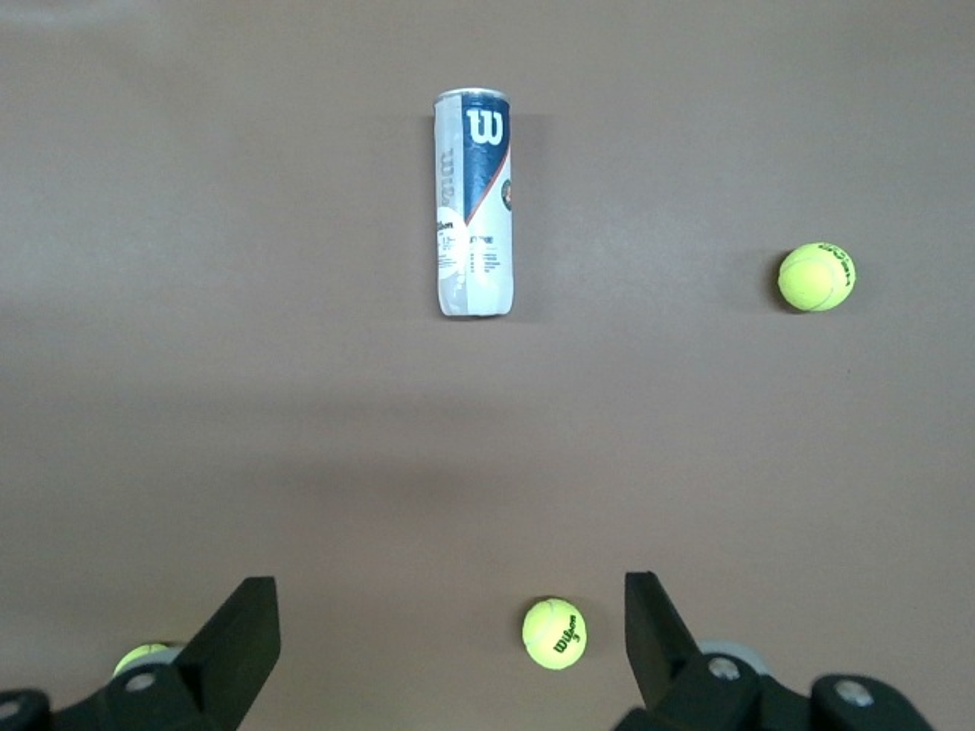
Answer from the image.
Question: How far is the ball at x=817, y=274 from where the picture was taken? Answer in a sentence.
Answer: From the lens, the ball at x=817, y=274 is about 551 mm away.

Question: Can I get the width of the can? Answer in a sentence.
Answer: The true width of the can is 70 mm.

Question: What is the longest dimension of the can? Answer in a sentence.
Answer: Tip to tip, the can measures about 206 mm.

